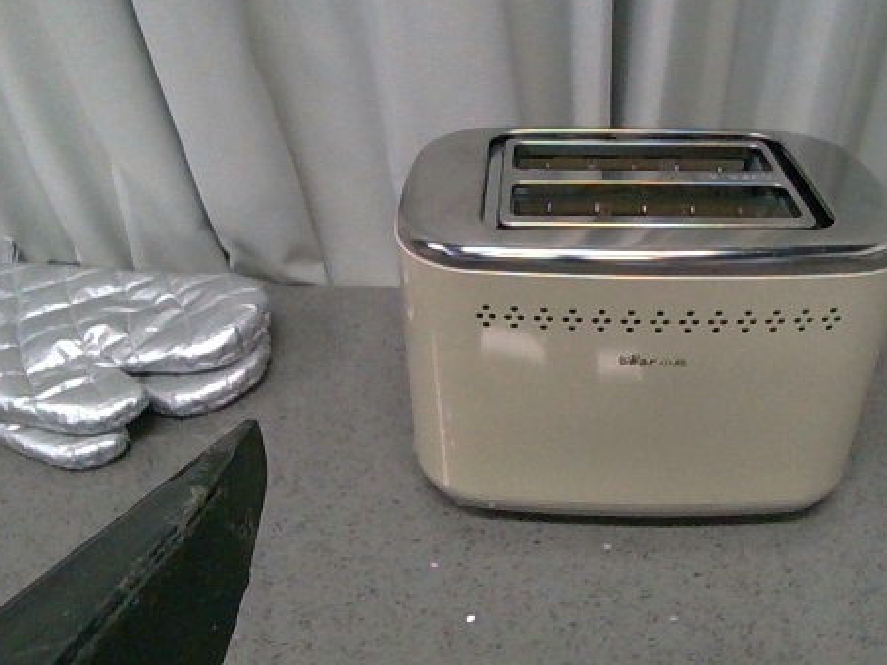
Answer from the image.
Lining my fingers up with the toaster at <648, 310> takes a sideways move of 5 cm to the right.
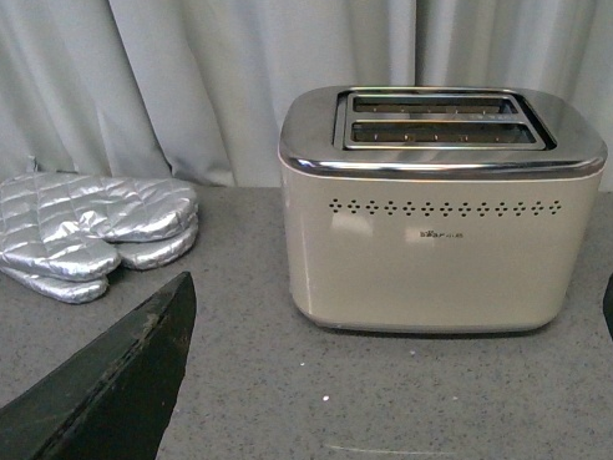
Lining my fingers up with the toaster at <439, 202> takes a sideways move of 5 cm to the right.
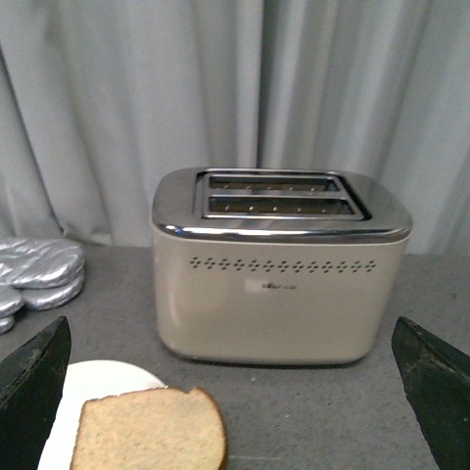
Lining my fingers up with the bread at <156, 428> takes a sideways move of 4 cm to the left.
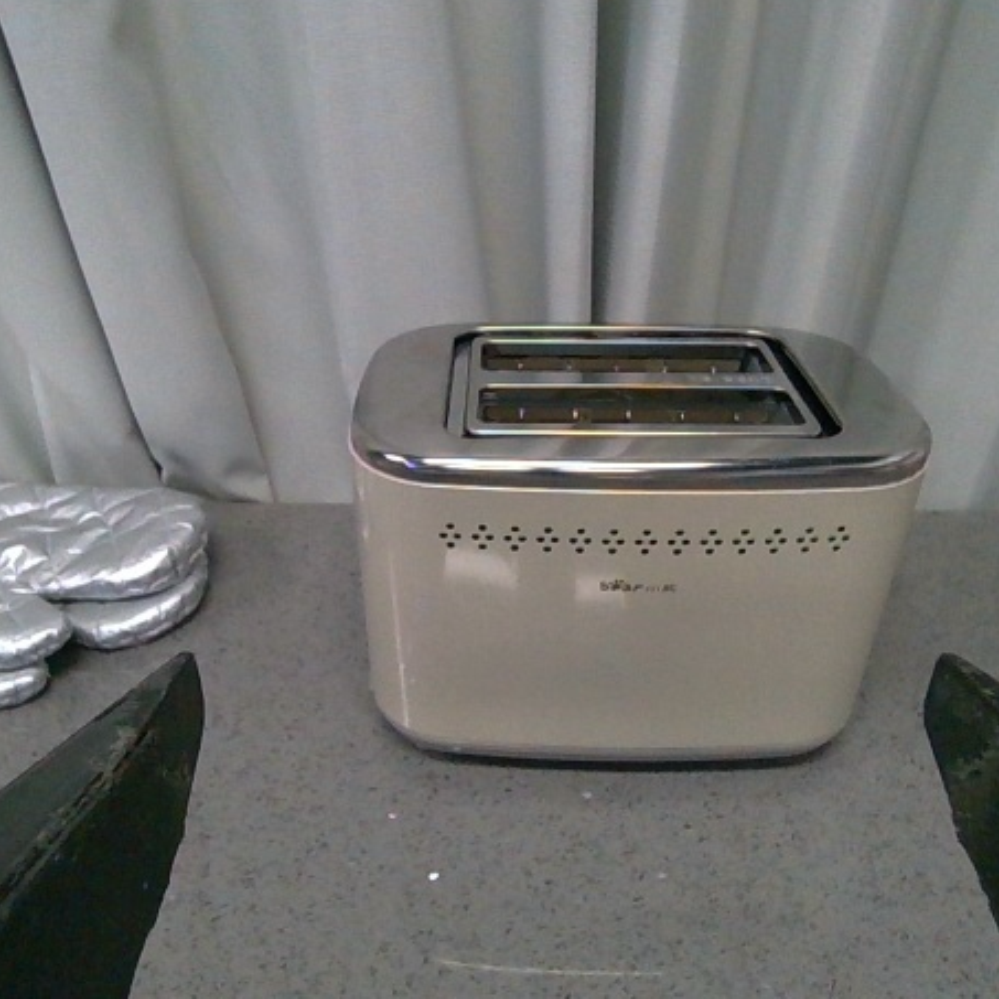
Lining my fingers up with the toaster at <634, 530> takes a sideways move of 5 cm to the right.
